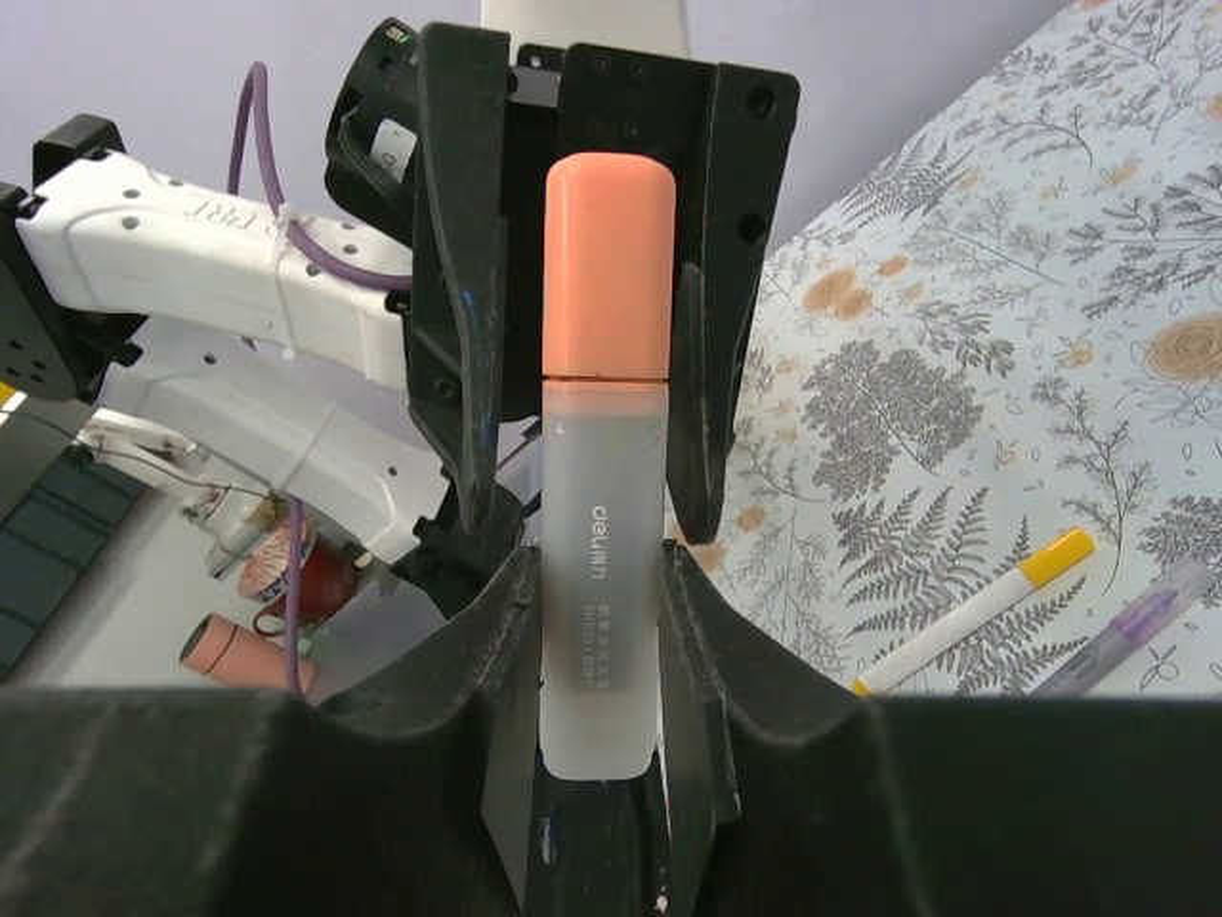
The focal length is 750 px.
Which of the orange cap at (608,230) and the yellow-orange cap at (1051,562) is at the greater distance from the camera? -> the yellow-orange cap
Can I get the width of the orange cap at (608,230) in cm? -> 2.2 cm
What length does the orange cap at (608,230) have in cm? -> 3.9 cm
